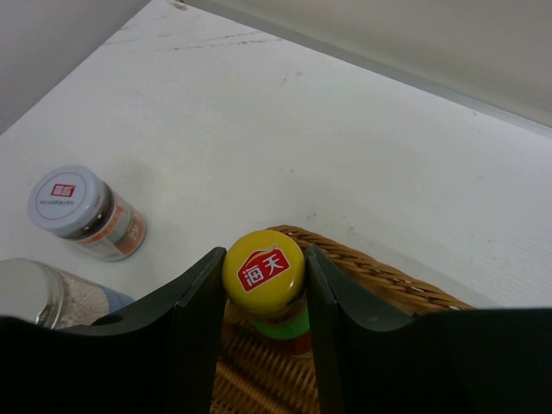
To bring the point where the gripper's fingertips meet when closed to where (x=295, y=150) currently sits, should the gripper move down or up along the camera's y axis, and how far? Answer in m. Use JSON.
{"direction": "up", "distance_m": 0.087}

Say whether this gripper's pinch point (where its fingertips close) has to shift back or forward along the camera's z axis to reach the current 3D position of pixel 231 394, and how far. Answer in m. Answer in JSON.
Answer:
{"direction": "forward", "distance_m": 0.095}

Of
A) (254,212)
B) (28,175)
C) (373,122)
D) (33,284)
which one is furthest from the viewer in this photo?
(28,175)

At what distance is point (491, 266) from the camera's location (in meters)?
0.309

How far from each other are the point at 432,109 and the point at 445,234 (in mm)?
154

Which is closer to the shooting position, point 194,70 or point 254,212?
point 254,212

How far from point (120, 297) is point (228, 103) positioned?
263 millimetres

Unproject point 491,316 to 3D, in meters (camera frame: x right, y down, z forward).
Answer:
(0.021, 0.011, 0.033)

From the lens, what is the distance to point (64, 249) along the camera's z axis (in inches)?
14.48

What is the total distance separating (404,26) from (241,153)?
0.239m

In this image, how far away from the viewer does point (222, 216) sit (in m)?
0.363

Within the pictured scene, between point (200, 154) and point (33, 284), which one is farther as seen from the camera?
point (200, 154)

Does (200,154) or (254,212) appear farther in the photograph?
(200,154)

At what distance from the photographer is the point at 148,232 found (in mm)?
365

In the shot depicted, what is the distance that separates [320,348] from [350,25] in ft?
1.447

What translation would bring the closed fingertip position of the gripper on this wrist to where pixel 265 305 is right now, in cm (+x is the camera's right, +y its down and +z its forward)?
(0.1, 1.4, -3.1)

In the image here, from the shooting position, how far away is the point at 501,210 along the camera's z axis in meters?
0.330

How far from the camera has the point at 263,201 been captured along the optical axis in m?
0.364

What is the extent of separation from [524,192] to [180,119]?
393 millimetres

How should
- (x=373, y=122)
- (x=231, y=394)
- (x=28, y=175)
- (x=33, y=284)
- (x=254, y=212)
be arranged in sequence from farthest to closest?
(x=28, y=175)
(x=373, y=122)
(x=254, y=212)
(x=231, y=394)
(x=33, y=284)

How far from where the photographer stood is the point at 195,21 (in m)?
0.505

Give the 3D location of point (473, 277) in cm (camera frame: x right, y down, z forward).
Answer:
(17.9, 6.2, 30.7)

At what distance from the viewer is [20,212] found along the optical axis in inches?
15.60

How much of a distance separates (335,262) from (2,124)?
54.2 centimetres

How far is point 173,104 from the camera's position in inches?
17.27

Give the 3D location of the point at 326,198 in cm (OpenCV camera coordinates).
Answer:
(5.1, -1.2, 35.7)

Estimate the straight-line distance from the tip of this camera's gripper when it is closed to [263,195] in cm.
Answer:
22.1
